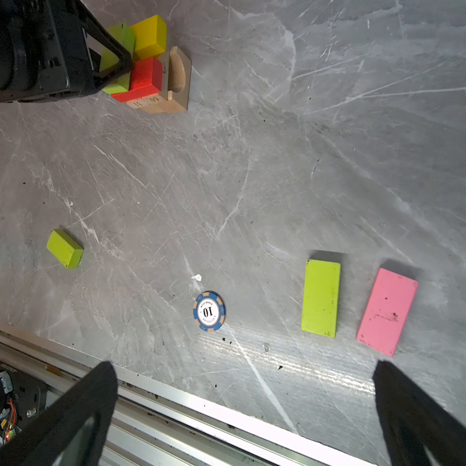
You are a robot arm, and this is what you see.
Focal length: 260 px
- In the left-right direction, how far is the lime green block seen at (323,272) from the fingers?
1. left 7.3 centimeters 2. right 7.3 centimeters
- 2
- Is the pink block seen at (393,292) left or right of the gripper, and by how much?
1. right 12.2 centimeters 2. left 12.2 centimeters
- 1
- How far past the fingertips, in the pointing direction, is the lime green block seen at (323,272)?
1. 6.1 centimeters 2. 26.7 centimeters 3. 56.2 centimeters 4. 12.7 centimeters
- 4
- how much further does the gripper need to advance to be level with the pink block seen at (393,292)
1. 1.3 centimeters 2. 2.5 centimeters 3. 5.1 centimeters 4. 10.1 centimeters
- 4
